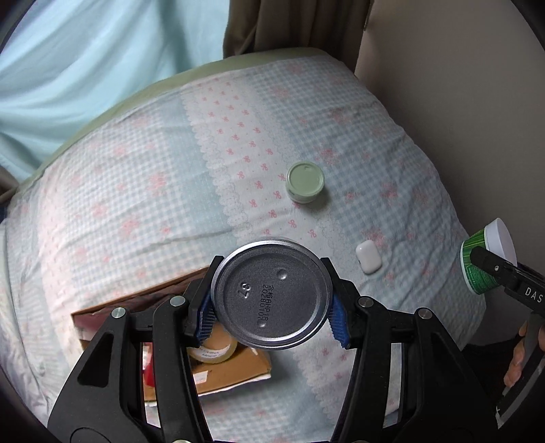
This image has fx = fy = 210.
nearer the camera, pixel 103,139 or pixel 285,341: pixel 285,341
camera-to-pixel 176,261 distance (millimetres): 343
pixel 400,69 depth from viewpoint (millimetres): 497
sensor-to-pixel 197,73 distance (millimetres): 491
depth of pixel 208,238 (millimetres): 359
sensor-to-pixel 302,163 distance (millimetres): 371
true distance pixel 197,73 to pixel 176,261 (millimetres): 512
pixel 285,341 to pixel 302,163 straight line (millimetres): 328
